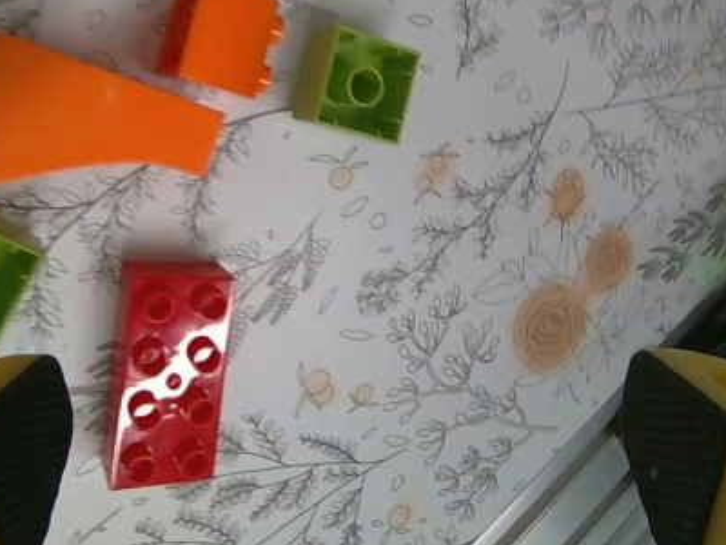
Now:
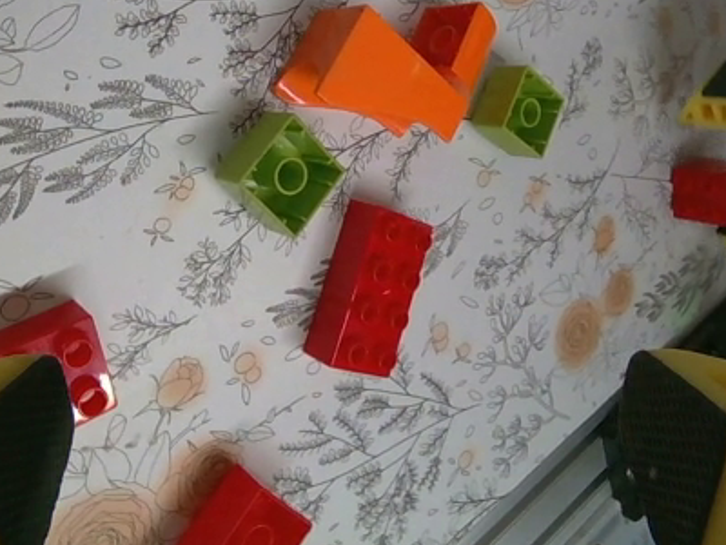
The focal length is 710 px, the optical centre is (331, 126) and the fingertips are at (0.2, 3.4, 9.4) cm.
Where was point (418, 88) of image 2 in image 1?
[124, 118]
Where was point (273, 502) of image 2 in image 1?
out of view
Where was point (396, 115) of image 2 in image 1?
[102, 162]
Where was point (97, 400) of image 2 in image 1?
out of view
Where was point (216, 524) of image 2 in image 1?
out of view
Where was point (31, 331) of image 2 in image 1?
out of view
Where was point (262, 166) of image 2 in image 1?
out of view
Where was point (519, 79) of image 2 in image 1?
[332, 46]
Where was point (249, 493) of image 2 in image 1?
out of view
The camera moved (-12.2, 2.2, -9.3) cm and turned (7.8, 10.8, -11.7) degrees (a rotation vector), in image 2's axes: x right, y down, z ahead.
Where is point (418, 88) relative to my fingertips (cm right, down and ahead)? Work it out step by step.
Same point in image 1: (124, 118)
Lens distortion: small
Without the rotation = (124, 118) rotated by (-7.8, -10.8, 11.7) degrees = (-36, 158)
Parallax in x = -36 - 418 = -454 px
Pixels from centre = -36 - 331 = -367 px
Depth = (focal length × move right - pixels from centre × move ahead) / parallax = (710 × (-12.2) - (-367) × (-9.3)) / (-454) = (-8662 - 3413.1) / (-454) = -12075.1 / (-454) = 26.6 cm
Right of the camera = (x - centre x) × depth / focal length = (418 - 331) × 26.6 / 710 = 3.3 cm
Down from the camera = (y - centre y) × depth / focal length = (88 - 126) × 26.6 / 710 = -1.4 cm
Offset = (right, down, depth) - fingertips = (3.3, -1.4, 26.6) - (0.2, 3.4, 9.4) = (3.1, -4.8, 17.2) cm
Between the fingers? no
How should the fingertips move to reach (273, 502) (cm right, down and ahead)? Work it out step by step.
Same point in image 1: out of view, so can't triangulate
Estimated depth ≈ 24.9 cm
Right of the camera = (x - centre x) × depth / focal length = (273 - 331) × 24.9 / 710 = -2.0 cm
Down from the camera = (y - centre y) × depth / focal length = (502 - 126) × 24.9 / 710 = 13.2 cm
Offset = (right, down, depth) - fingertips = (-2.0, 13.2, 24.9) - (0.2, 3.4, 9.4) = (-2.2, 9.8, 15.5) cm
Between the fingers? no
